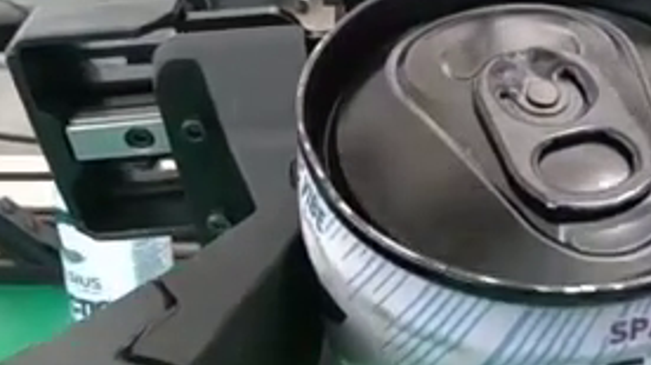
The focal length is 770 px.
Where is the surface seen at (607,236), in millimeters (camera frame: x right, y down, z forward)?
(28, 6, 74)

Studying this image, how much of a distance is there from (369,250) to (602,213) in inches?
0.94

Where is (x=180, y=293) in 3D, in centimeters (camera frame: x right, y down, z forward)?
(-1.3, 1.0, 7.5)

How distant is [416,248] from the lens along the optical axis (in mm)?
77

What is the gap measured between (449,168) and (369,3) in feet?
0.080

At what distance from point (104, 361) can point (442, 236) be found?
3.2 centimetres

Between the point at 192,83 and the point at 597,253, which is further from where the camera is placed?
the point at 192,83

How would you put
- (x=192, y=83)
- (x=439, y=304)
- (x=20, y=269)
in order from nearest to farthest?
(x=439, y=304)
(x=192, y=83)
(x=20, y=269)

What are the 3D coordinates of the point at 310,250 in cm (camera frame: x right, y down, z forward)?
(-0.1, 0.7, 8.8)

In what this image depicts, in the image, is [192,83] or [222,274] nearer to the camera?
[222,274]

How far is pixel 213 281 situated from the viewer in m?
0.078

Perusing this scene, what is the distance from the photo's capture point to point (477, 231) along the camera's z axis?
0.251 ft

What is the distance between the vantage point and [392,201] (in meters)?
0.081

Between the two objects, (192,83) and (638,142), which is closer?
(638,142)

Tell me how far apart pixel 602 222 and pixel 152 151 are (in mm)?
135

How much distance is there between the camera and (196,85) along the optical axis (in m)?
0.166

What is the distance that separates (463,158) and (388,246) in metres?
0.016

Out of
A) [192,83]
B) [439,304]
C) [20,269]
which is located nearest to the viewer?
[439,304]

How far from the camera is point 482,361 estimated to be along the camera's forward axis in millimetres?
74

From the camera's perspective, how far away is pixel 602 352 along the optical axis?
7.1 centimetres

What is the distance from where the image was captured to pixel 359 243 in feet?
0.252

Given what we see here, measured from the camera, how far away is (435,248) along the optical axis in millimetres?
76
